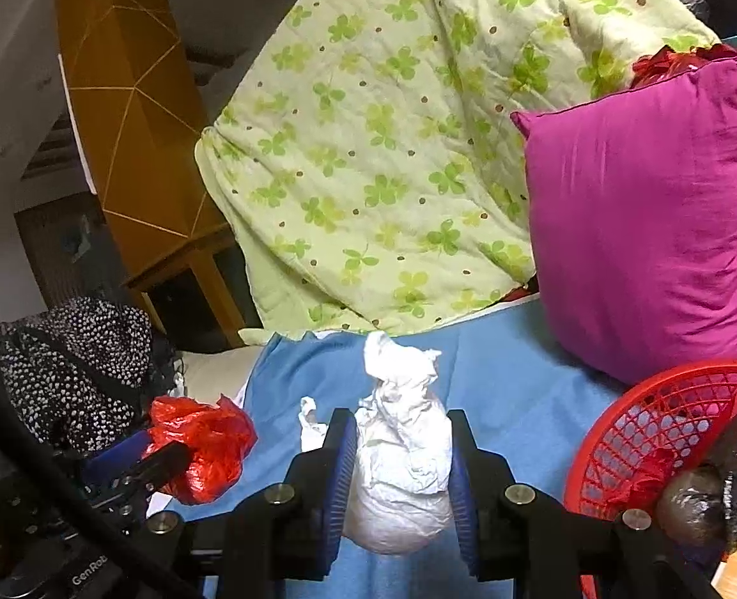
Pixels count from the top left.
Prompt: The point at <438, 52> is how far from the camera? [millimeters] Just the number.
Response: 949

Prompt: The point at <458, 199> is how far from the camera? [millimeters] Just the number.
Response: 1039

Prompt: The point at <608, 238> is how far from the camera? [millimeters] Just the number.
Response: 353

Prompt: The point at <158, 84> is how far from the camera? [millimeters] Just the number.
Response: 1111

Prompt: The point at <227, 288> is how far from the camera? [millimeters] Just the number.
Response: 1251

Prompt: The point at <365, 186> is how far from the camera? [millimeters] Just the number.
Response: 1127

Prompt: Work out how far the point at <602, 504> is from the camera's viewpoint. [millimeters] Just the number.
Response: 233

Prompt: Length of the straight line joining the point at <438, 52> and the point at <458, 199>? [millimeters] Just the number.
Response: 445

